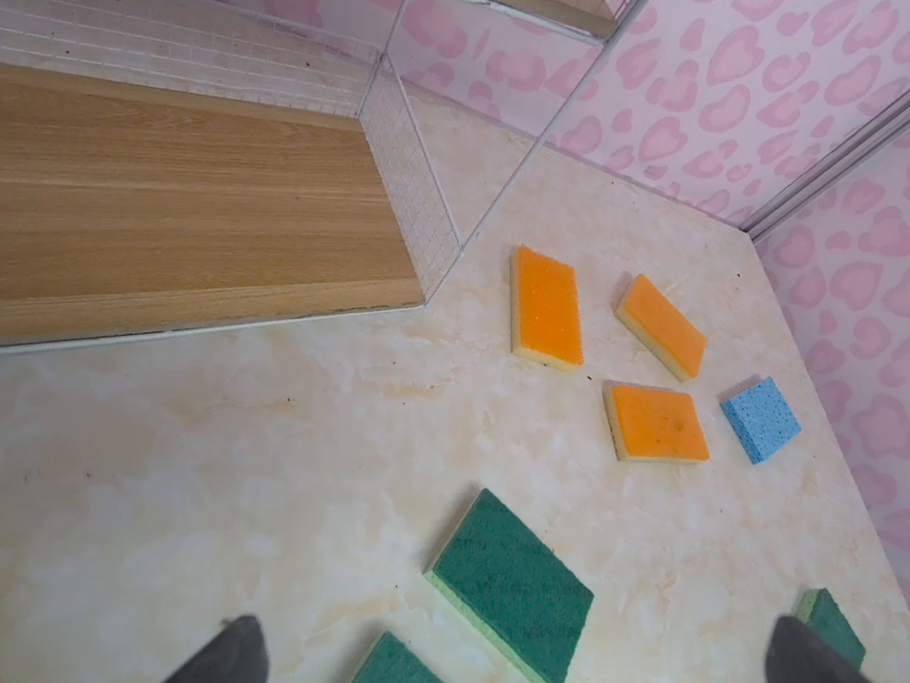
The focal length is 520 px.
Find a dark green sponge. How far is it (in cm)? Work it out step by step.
Pixel: (815, 599)
Edge pixels: (804, 597), (866, 650)
Size in the image = sqrt((866 - 804)^2 + (650 - 597)^2) = 82 px
True size: about 8.4 cm
Depth = focal length * true size / size in the image = 520 * 8.4 / 82 = 53.3 cm
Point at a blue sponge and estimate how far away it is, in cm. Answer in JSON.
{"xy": [758, 411], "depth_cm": 63.5}
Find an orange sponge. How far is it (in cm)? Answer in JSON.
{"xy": [543, 280], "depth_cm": 51.8}
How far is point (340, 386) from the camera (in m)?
0.375
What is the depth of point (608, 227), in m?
0.669
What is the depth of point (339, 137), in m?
0.464
